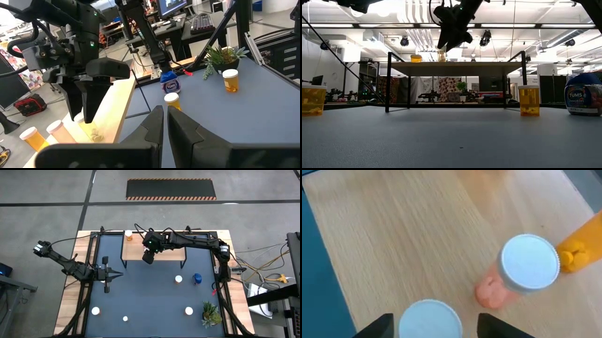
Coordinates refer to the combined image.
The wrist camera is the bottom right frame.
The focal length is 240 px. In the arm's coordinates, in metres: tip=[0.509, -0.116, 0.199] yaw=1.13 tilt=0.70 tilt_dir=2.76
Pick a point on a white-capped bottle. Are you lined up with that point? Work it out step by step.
White-capped bottle: pixel (429, 330)
Going straight down, the gripper lands at: (442, 327)
Offset right in the image ≈ -0.005 m
Offset up in the image ≈ -0.003 m
Image right, in the arm's axes = (cos(yaw), sin(yaw)) = (cos(1.13), sin(1.13)) = (0.427, 0.904)
Image up, in the arm's axes = (-sin(yaw), cos(yaw)) = (-0.904, 0.427)
Move = offset right × image right + offset up × image up = -0.005 × (0.427, 0.904) + (-0.003) × (-0.904, 0.427) = (0.001, -0.006) m
Target = tip + move = (0.509, -0.116) + (0.001, -0.006) = (0.510, -0.122) m
Distance to move = √(0.001² + (-0.006)²) = 0.006 m
Lined up (within 0.02 m)? 0.006 < 0.02, so yes
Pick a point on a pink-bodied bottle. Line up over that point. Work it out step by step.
Pink-bodied bottle: pixel (528, 265)
Going straight down, the gripper lands at: (442, 327)
Offset right in the image ≈ 0.038 m
Offset up in the image ≈ 0.026 m
Image right, in the arm's axes = (cos(yaw), sin(yaw)) = (cos(1.13), sin(1.13)) = (0.427, 0.904)
Image up, in the arm's axes = (-sin(yaw), cos(yaw)) = (-0.904, 0.427)
Move = offset right × image right + offset up × image up = 0.038 × (0.427, 0.904) + 0.026 × (-0.904, 0.427) = (-0.007, 0.045) m
Target = tip + move = (0.509, -0.116) + (-0.007, 0.045) = (0.502, -0.071) m
Distance to move = √((-0.007)² + 0.045²) = 0.046 m
Lined up to begin with (within 0.02 m)? 0.046 ≥ 0.02, so no
